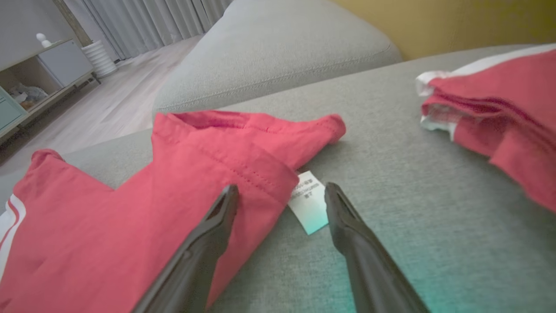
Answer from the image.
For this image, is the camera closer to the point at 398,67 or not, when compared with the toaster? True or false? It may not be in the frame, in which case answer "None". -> None
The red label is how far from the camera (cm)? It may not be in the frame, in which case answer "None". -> None
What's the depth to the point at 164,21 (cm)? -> 281.0 centimetres
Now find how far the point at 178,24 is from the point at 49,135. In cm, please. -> 219.5 centimetres
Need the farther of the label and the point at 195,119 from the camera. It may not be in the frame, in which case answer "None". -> the point at 195,119
